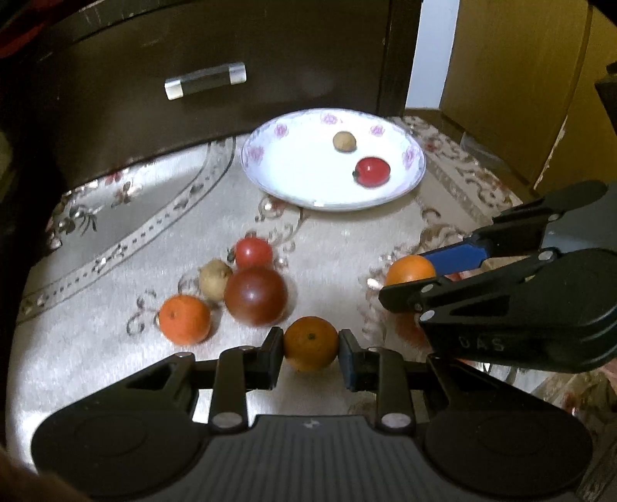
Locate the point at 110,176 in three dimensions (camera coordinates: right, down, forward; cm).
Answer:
(-25.3, -11.5, 28.7)

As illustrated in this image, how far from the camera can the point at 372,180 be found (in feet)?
0.824

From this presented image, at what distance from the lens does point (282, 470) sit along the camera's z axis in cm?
4.5

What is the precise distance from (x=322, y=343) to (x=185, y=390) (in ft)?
0.245

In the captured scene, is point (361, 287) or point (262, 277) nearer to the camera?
point (262, 277)

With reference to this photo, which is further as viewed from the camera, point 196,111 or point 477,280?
point 196,111

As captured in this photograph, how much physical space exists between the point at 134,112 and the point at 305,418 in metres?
0.349

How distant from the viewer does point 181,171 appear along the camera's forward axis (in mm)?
293

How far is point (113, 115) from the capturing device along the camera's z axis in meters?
0.240

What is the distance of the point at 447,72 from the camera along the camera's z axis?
2.277 ft

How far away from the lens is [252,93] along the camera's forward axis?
289mm

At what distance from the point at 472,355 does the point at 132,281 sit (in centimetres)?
24.3

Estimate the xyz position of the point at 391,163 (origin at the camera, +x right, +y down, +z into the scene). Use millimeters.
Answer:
(86, -110, 282)

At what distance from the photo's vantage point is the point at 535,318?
67 millimetres

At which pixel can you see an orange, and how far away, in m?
(311, 342), 0.135 m

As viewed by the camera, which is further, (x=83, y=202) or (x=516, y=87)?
(x=516, y=87)

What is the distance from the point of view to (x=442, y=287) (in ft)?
0.414

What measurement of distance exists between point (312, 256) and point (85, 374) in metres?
0.206
